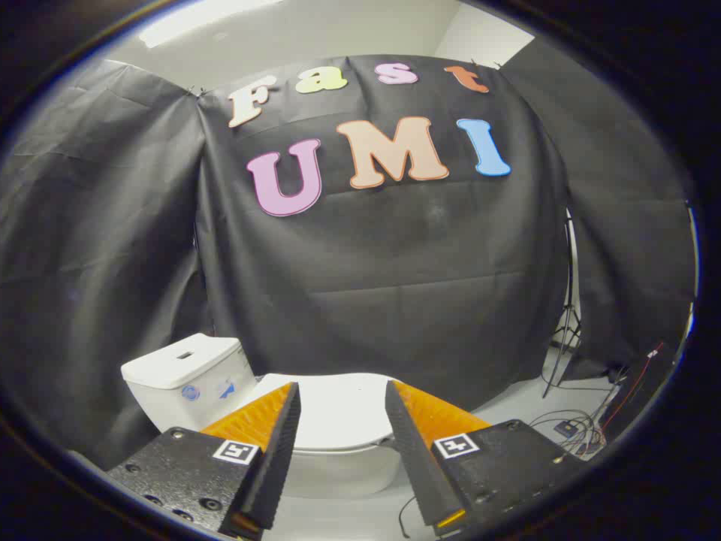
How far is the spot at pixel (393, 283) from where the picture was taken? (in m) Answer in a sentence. From the lens, the spot at pixel (393, 283) is about 0.726 m away.
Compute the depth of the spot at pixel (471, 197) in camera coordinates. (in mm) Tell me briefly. The depth of the spot at pixel (471, 197) is 697 mm.
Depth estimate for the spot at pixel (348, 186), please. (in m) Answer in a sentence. Along the camera's viewing axis, the spot at pixel (348, 186) is 0.742 m out.
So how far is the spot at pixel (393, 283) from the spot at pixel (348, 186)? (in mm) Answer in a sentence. The vector from the spot at pixel (393, 283) to the spot at pixel (348, 186) has a length of 381 mm.
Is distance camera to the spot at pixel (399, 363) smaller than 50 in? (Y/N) Y
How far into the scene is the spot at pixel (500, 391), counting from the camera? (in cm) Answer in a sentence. The estimated depth of the spot at pixel (500, 391) from the camera is 68.7 cm.
